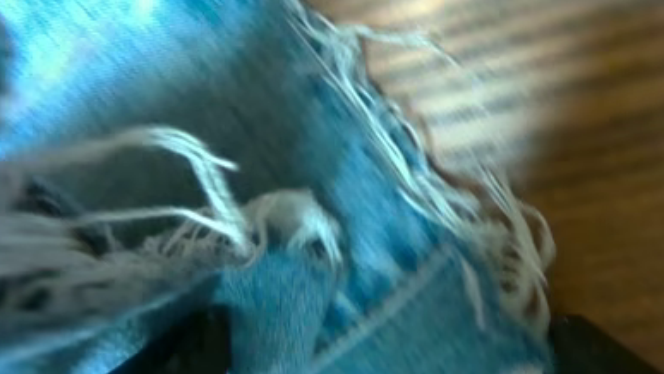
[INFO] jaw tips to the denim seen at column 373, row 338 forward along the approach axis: 7 mm
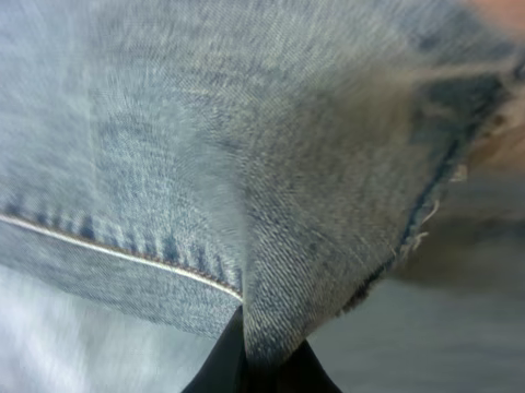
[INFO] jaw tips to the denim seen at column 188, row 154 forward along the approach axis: 60 mm
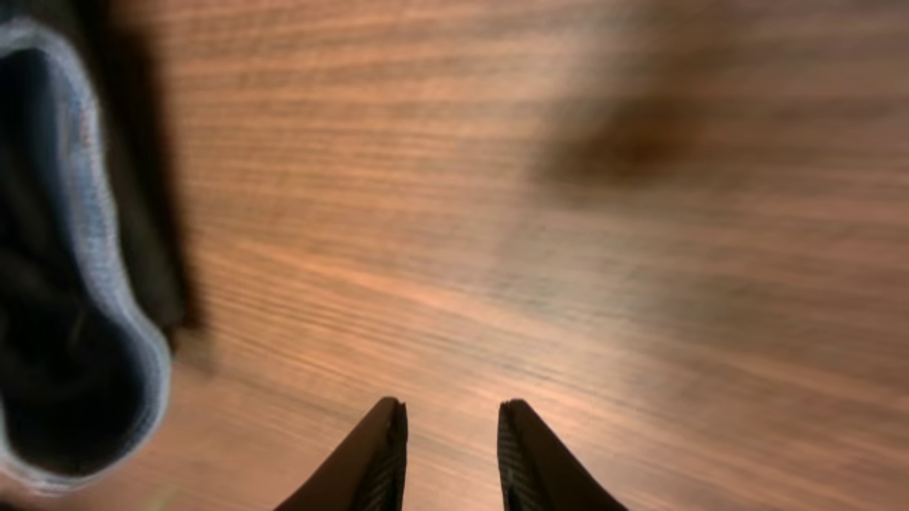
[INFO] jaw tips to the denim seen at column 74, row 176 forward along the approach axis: 88 mm
